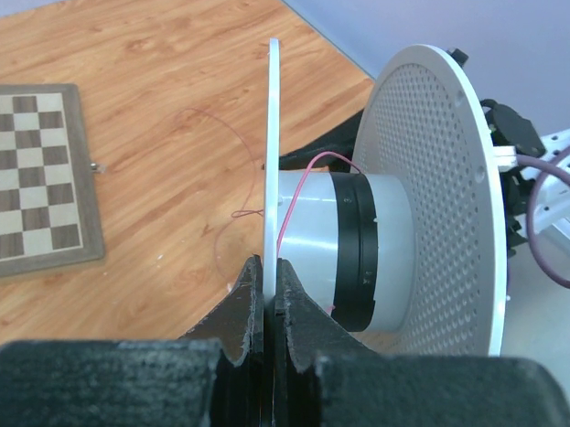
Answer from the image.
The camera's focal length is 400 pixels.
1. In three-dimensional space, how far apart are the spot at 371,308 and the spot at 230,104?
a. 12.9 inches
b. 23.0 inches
b. 23.0 inches
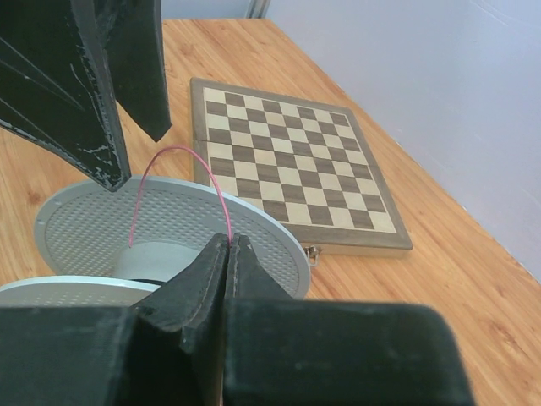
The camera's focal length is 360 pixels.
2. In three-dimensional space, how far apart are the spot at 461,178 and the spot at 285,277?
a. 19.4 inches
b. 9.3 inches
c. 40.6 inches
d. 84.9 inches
a. 19.4 inches
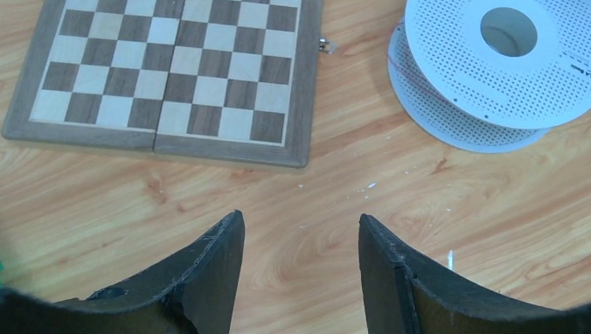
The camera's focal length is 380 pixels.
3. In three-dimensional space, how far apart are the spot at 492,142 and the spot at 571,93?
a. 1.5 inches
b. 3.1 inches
b. 3.1 inches
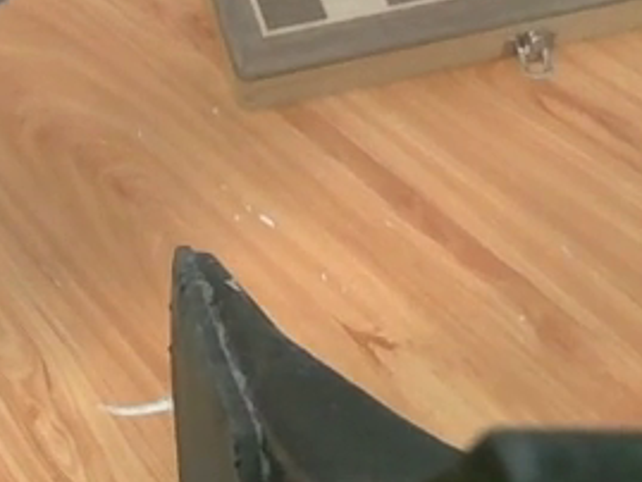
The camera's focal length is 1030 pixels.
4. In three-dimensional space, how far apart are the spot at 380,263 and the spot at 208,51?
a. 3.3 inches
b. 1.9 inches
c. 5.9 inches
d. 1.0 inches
c. 5.9 inches
